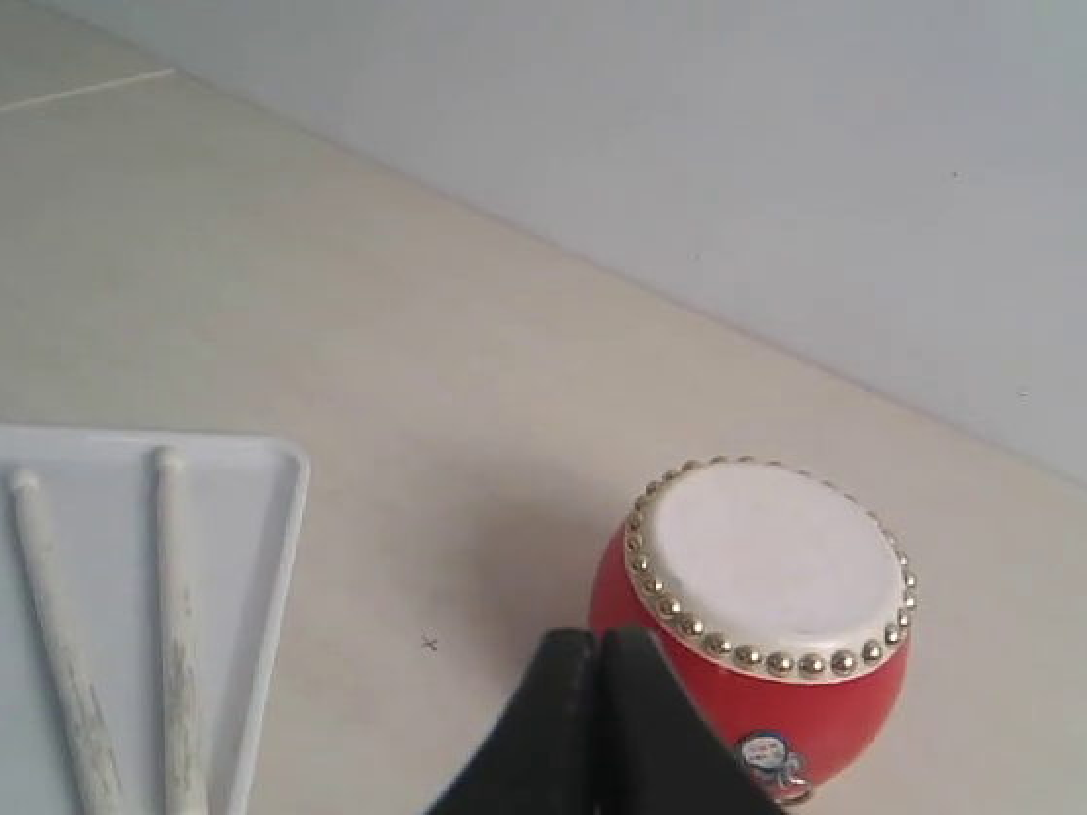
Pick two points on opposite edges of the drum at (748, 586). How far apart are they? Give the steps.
Real size: about 13.4 cm
Endpoints: (646, 490), (888, 716)
Size in pixels = sqrt((888 - 646)^2 + (716 - 490)^2) = 331 px
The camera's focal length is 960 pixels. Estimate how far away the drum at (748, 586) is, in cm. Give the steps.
Distance = focal length * real size / size in pixels = 960 * 13.4 / 331 = 38.9 cm
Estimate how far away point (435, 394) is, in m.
0.623
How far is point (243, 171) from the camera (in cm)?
83.3
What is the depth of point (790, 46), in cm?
61.7
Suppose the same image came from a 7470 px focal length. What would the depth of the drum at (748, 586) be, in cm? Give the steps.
Distance = focal length * real size / size in pixels = 7470 * 13.4 / 331 = 302.4 cm
